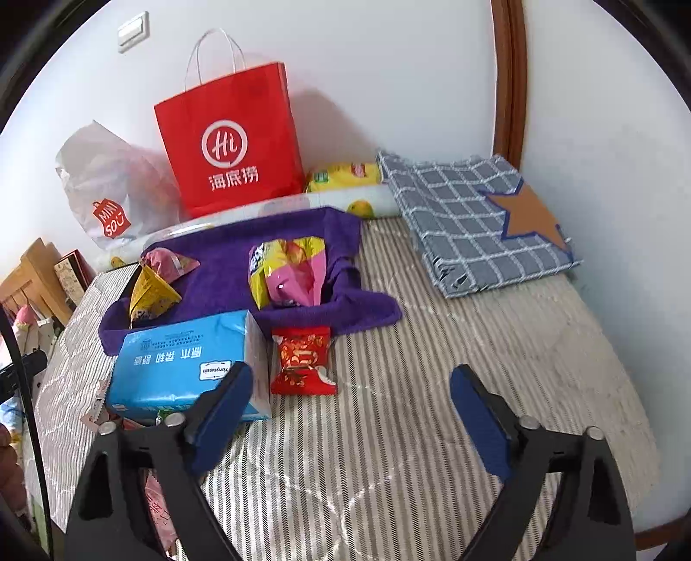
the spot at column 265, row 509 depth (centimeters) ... 14.5
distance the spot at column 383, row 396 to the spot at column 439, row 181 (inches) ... 14.0
